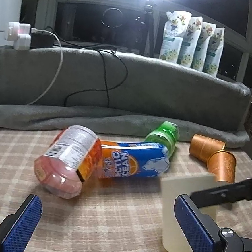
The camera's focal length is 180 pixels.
Side to side, the width of the pink jar @ 65,166 is about 0.072 metres.
Of the two, the grey rolled blanket @ 111,120 and the green bottle @ 163,137, the farther is the grey rolled blanket.
Judging from the image, the pink jar @ 65,166 is about 0.114 metres long.
